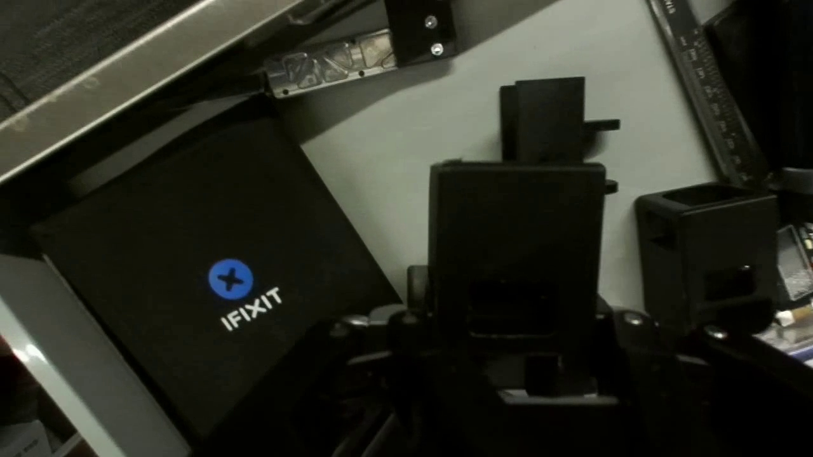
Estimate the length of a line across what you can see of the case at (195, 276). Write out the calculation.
Physical size ≈ 13.1 cm
Edge pixels: (112, 337), (324, 185)
Size in the image = √((324 − 112)² + (337 − 185)²) = 261 px
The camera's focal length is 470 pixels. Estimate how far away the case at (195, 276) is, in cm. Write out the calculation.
Depth = focal length × physical size ÷ size in the image = 470 × 13.1 ÷ 261 = 23.6 cm
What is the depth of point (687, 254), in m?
0.22
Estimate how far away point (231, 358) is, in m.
0.24
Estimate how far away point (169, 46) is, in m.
0.17
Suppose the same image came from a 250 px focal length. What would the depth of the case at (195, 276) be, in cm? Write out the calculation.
Depth = focal length × physical size ÷ size in the image = 250 × 13.1 ÷ 261 = 12.5 cm
